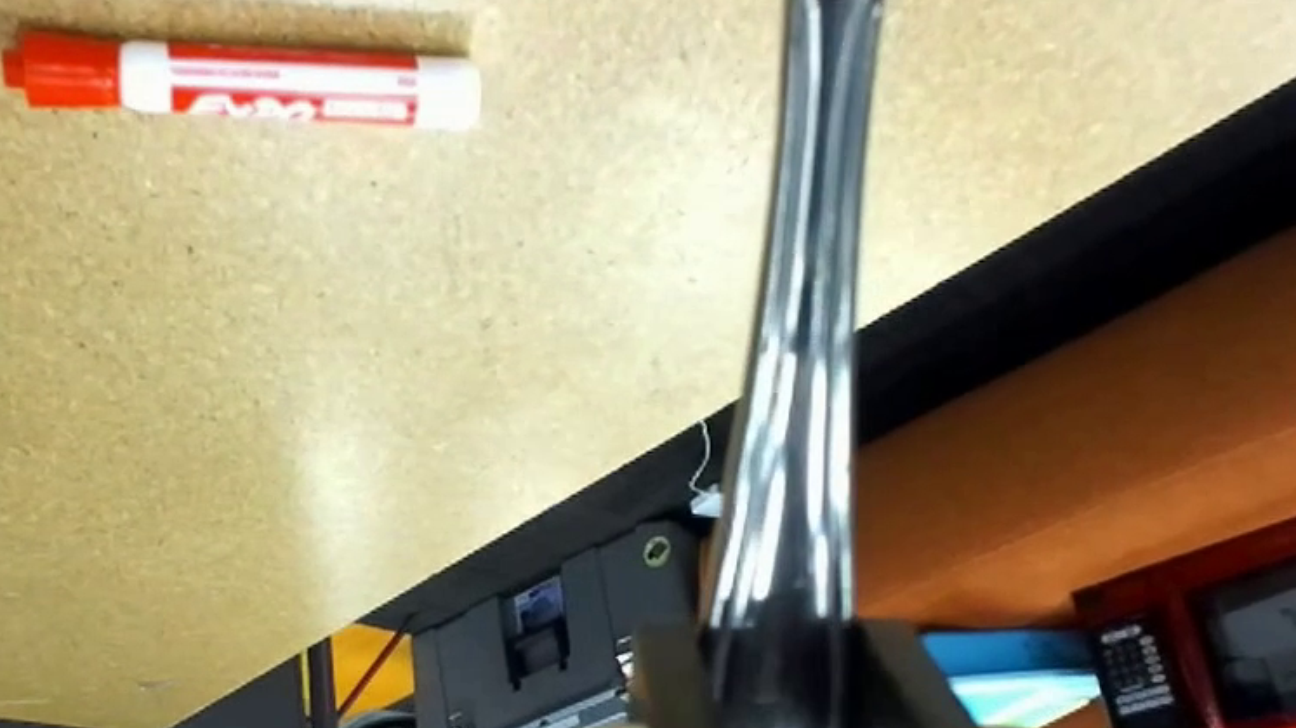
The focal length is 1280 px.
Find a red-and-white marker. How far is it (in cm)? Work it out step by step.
Position in the image: (171, 79)
Edges: (3, 67), (480, 94)
Size in pixels = √((480 − 3)² + (94 − 67)²) = 478 px
True size ≈ 12.6 cm
Depth = focal length × true size ÷ size in pixels = 1280 × 12.6 ÷ 478 = 33.7 cm
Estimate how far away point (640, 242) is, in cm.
46.0
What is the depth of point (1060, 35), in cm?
39.3
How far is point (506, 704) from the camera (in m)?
3.224
